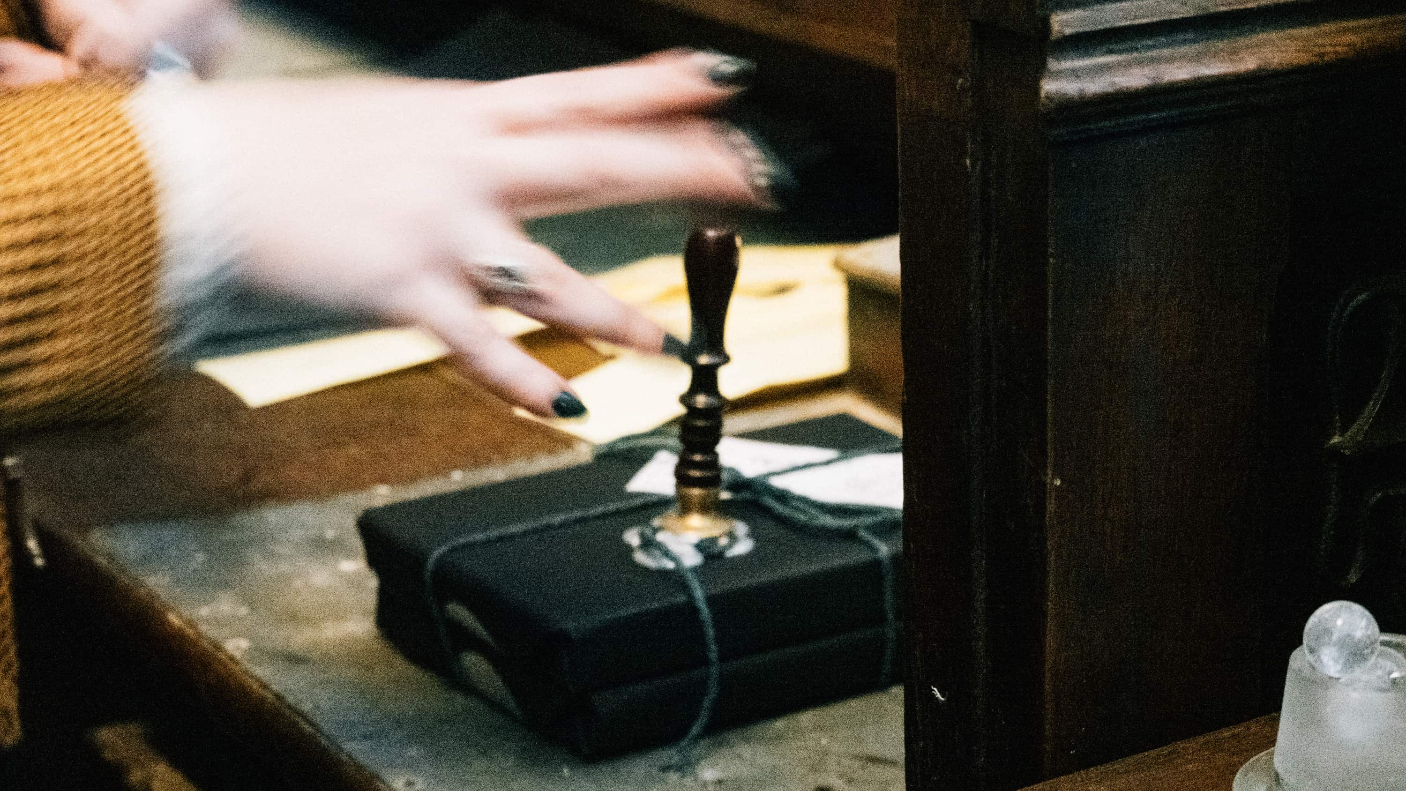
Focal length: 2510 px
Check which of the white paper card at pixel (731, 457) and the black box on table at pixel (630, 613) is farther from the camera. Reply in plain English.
Of the white paper card at pixel (731, 457) and the black box on table at pixel (630, 613), the one sitting further away is the white paper card.

